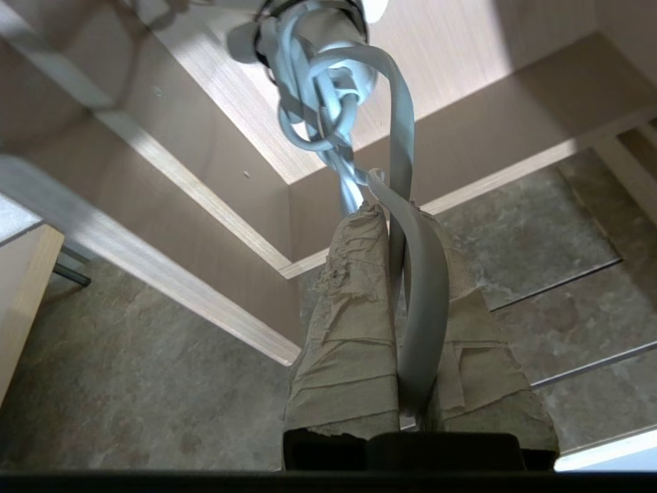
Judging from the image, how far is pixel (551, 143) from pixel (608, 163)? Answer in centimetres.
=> 11.9 cm.
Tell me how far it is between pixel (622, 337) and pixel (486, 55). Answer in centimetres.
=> 30.1 cm.
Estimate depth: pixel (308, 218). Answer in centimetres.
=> 48.9 cm.
